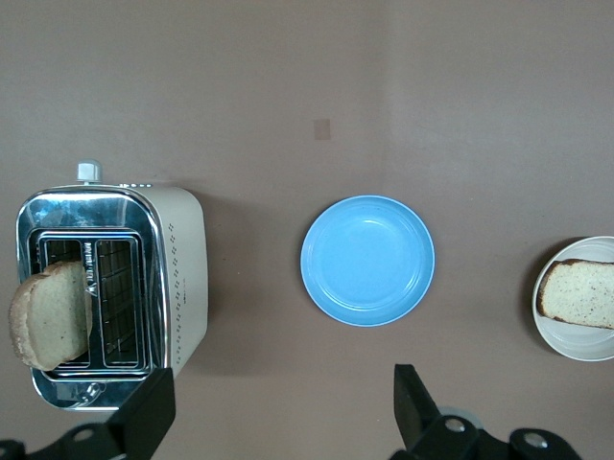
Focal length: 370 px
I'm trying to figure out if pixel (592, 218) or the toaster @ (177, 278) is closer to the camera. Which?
Of pixel (592, 218) and the toaster @ (177, 278), the one in front from the camera's view is the toaster @ (177, 278).
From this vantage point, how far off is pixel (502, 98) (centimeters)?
Pixel (502, 98) appears at a camera distance of 54.3 centimeters.
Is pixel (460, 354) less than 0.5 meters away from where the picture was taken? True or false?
False.
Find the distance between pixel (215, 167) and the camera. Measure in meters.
The depth of pixel (215, 167) is 0.551 meters.
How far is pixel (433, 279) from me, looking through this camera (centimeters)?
The estimated depth of pixel (433, 279) from the camera is 57.8 centimeters.
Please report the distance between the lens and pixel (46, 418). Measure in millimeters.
Pixel (46, 418) is at a depth of 598 millimeters.
